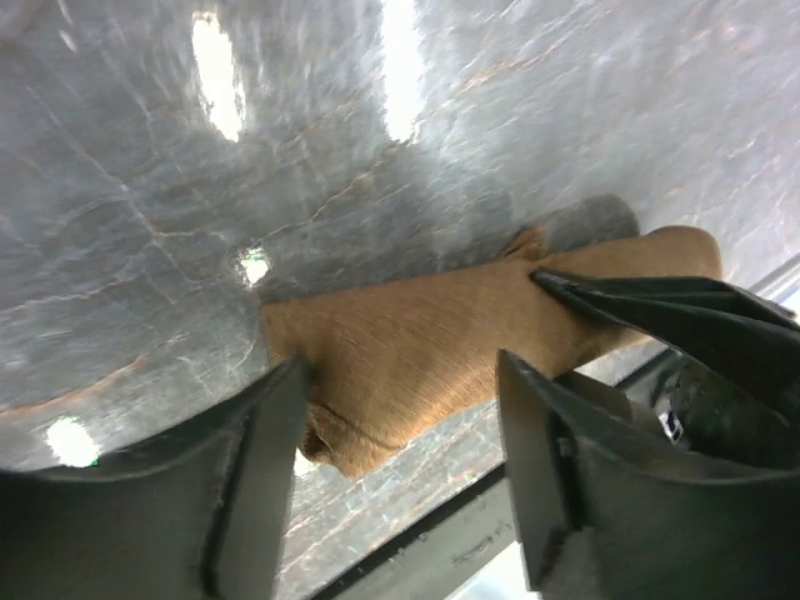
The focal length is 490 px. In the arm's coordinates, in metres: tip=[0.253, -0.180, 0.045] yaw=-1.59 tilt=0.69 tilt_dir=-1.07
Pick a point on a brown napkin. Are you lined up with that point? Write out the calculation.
Brown napkin: pixel (401, 353)
Going straight down, the gripper lands at: (383, 347)
Error right in the image ≈ 0.006 m
Error up in the image ≈ -0.004 m
Image right, in the arm's axes = (cos(yaw), sin(yaw)) = (cos(-1.59), sin(-1.59)) = (-0.019, -1.000)
Image up, in the arm's axes = (-sin(yaw), cos(yaw)) = (1.000, -0.019)
Move = error right * image right + error up * image up = 0.006 * (-0.019, -1.000) + (-0.004) * (1.000, -0.019) = (-0.004, -0.006) m
Goal = tip + move = (0.253, -0.180) + (-0.004, -0.006) = (0.249, -0.186) m
Distance to move = sqrt((-0.004)^2 + (-0.006)^2) = 0.007 m
Lined up (within 0.02 m)? 0.007 < 0.02, so yes
